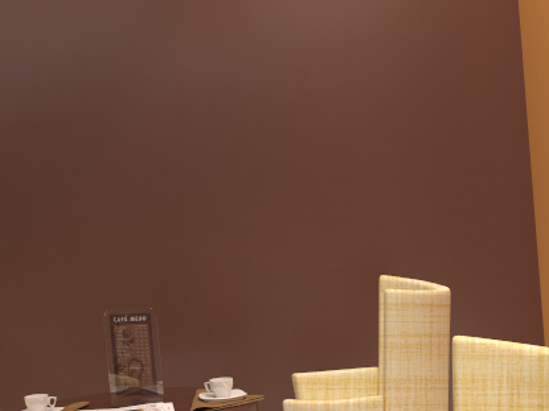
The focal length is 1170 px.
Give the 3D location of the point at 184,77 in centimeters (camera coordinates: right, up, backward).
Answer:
(-41, 58, -531)

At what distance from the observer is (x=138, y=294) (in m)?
5.30

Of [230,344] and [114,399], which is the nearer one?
[114,399]

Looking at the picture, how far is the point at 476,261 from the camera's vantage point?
530cm

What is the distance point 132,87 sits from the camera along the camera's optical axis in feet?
17.4

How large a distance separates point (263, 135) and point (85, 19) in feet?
3.15

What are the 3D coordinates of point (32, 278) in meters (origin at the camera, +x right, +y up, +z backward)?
(-1.10, -0.33, -5.26)

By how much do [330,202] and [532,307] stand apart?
1012 millimetres

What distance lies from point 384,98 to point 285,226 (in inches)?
28.5

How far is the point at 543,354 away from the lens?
89.3 inches

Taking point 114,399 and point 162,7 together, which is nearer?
point 114,399

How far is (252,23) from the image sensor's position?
531cm

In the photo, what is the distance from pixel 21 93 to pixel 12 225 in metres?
0.60

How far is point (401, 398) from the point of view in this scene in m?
3.76

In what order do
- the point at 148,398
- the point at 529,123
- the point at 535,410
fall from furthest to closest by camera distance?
the point at 529,123, the point at 148,398, the point at 535,410

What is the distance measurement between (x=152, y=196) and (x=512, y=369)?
3.18 meters

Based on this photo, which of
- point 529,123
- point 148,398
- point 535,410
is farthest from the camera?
point 529,123

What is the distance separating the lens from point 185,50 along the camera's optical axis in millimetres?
5307

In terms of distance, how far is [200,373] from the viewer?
5305mm

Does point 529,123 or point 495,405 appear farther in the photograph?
point 529,123

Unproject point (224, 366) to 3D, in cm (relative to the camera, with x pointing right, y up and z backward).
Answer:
(-23, -73, -531)

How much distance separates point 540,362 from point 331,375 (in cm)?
217

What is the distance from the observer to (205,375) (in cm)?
531
